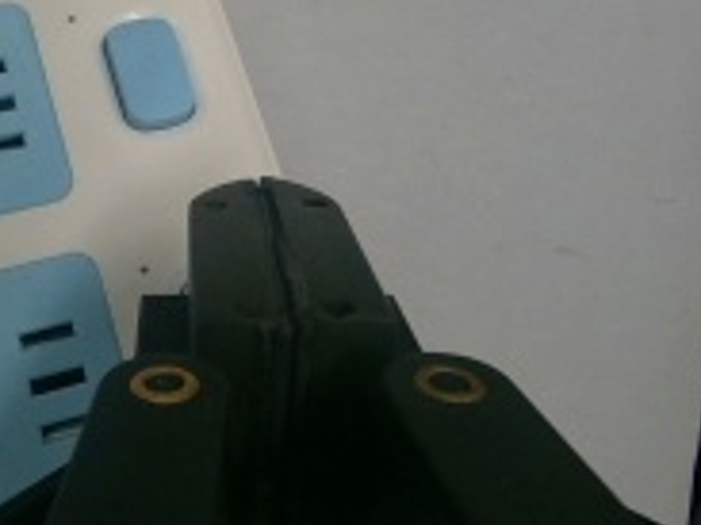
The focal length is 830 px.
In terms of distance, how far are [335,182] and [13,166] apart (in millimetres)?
67

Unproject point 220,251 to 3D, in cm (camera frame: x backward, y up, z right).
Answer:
(-8.5, 0.1, -1.4)

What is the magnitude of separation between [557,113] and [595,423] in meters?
0.062

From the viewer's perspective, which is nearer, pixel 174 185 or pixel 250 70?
pixel 174 185

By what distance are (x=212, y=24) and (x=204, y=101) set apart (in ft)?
0.046

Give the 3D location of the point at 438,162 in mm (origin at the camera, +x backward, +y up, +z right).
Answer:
(-171, 20, 17)

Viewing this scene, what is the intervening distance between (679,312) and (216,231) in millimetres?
118

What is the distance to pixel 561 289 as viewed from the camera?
0.563 feet

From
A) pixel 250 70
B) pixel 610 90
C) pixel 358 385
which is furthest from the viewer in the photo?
pixel 610 90

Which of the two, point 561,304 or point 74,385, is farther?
point 561,304

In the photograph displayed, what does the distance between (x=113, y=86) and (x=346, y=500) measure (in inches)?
2.99

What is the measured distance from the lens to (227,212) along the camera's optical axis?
0.305 ft

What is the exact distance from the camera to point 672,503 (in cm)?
16.8

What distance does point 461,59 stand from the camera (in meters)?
0.179

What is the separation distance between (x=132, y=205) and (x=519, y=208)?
0.084 metres

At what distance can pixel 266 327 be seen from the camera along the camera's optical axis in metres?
0.077

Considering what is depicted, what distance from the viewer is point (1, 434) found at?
106 mm

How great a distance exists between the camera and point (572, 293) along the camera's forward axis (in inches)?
6.78

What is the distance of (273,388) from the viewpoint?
7.7 centimetres

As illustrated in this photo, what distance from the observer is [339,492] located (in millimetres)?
77

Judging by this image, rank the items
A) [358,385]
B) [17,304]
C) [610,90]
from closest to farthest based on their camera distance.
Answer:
[358,385]
[17,304]
[610,90]

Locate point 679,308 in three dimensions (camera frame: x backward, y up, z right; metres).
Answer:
(-0.178, -0.008, 0.062)

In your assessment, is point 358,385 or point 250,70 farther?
point 250,70
